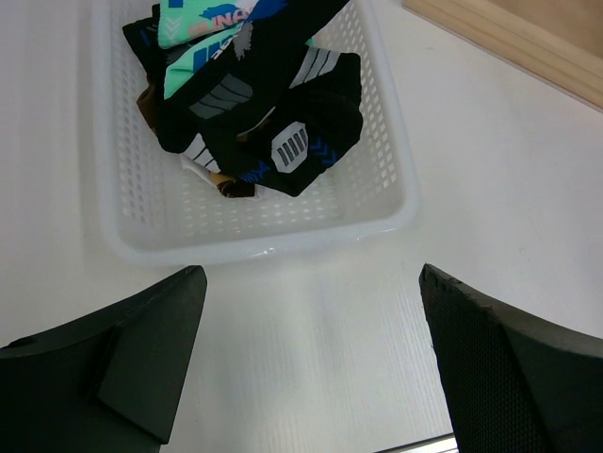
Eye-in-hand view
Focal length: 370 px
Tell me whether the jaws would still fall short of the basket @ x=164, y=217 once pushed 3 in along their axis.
Yep.

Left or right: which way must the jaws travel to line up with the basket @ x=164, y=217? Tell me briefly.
Measured against the claw, the basket @ x=164, y=217 lies left.

